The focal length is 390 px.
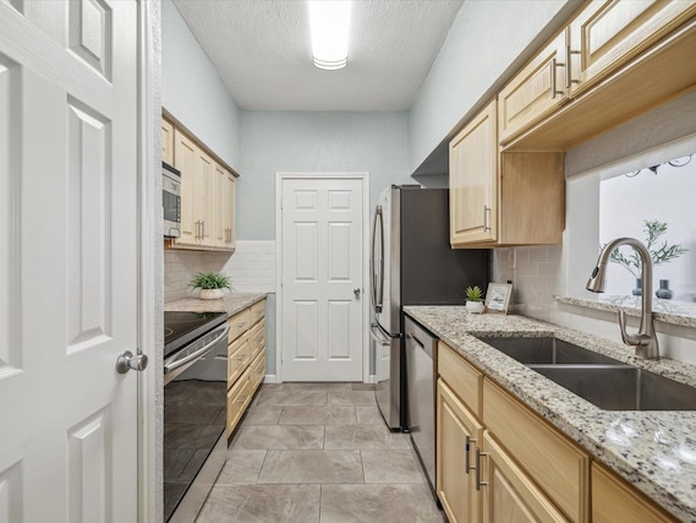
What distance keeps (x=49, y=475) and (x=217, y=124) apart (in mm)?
2768

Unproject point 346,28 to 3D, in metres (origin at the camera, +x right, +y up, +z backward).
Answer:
(-0.01, 1.48, -2.46)

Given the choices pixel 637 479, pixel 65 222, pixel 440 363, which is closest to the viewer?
pixel 637 479

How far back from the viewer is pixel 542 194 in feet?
6.29

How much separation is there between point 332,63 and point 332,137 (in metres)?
1.11

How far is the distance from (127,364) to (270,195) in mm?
2930

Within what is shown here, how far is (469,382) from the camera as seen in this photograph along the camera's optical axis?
1481mm

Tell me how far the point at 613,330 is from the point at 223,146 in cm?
295

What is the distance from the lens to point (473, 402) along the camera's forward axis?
143 centimetres

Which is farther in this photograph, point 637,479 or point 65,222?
point 65,222

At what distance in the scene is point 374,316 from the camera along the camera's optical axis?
3.30 metres

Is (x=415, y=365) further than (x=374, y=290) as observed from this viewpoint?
No

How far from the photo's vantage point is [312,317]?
389cm

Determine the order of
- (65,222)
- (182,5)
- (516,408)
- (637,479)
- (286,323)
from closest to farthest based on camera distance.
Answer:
(637,479)
(65,222)
(516,408)
(182,5)
(286,323)

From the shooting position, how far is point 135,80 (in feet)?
3.83

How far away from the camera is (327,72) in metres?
3.08

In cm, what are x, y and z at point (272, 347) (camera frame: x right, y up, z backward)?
(-77, -86, -385)

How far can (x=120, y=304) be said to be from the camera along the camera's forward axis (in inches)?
42.1

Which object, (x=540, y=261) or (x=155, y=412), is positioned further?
(x=540, y=261)

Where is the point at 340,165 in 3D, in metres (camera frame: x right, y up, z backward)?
(-0.08, 0.96, -3.87)

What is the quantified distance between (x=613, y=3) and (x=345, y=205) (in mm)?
2884

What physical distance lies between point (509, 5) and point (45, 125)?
180 cm

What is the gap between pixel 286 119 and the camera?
3.83 m
